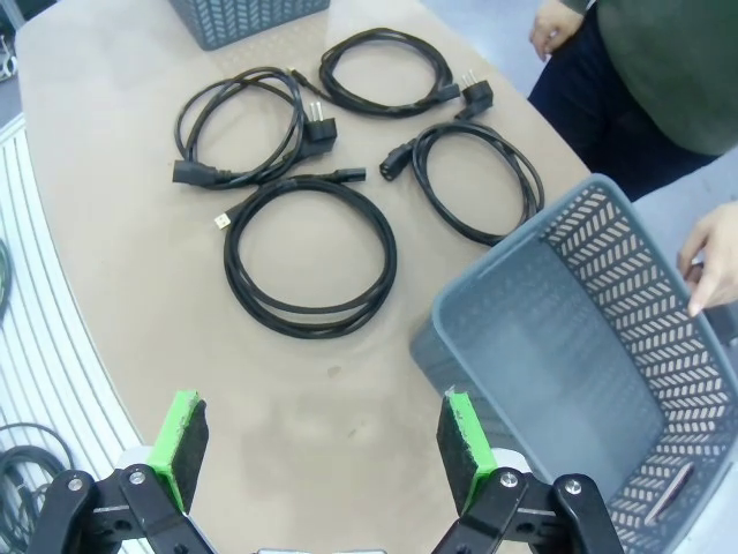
the surface at (302, 533) camera range:
32.9 cm
camera distance difference the surface at (679, 202) vs the surface at (687, 409):
126.0 cm
the surface at (302, 533) to the surface at (136, 366) dist:
21.8 cm
